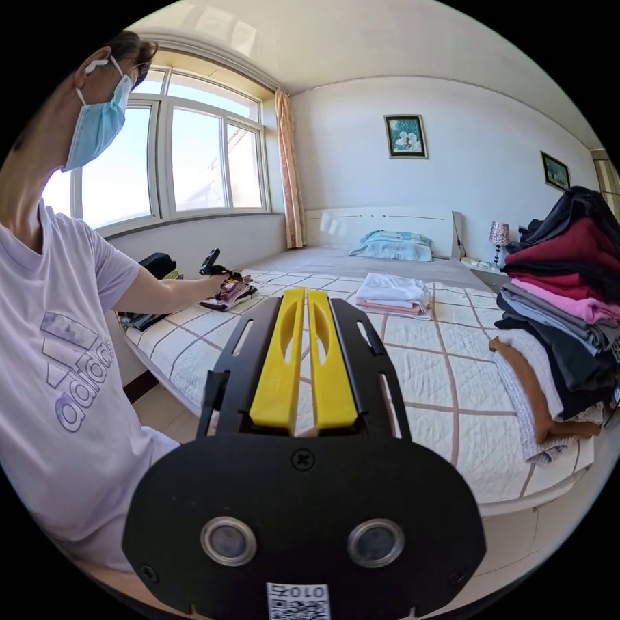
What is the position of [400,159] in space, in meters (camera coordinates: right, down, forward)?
(1.328, -2.212, 2.127)

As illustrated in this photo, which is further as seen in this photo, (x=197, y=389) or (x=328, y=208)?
(x=328, y=208)

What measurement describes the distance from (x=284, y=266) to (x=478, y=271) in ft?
8.045

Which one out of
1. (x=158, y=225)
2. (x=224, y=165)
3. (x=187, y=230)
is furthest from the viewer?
(x=224, y=165)

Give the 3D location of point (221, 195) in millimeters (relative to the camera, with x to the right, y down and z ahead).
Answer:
(-1170, -1523, 2135)

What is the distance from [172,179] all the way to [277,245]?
1739mm

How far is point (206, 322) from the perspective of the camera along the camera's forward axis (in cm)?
91.7

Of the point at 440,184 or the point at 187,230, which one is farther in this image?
the point at 440,184

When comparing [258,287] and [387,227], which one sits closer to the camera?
[258,287]

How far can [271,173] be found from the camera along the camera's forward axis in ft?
8.933

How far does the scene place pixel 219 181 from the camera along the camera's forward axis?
205.3cm

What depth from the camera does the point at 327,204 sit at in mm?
2897

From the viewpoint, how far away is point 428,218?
2279 millimetres

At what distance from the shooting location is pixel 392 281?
1.001m

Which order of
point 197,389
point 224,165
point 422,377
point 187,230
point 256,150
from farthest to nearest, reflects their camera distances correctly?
1. point 256,150
2. point 224,165
3. point 187,230
4. point 197,389
5. point 422,377

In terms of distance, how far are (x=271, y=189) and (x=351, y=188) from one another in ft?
4.340

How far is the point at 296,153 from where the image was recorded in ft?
8.780

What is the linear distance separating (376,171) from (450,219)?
128.3 cm

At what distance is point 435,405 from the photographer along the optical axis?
392 millimetres

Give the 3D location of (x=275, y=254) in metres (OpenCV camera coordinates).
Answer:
(-0.523, -0.836, 2.798)

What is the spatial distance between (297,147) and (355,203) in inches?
57.33

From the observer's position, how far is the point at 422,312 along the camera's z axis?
810 mm

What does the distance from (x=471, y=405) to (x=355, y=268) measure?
1.550m
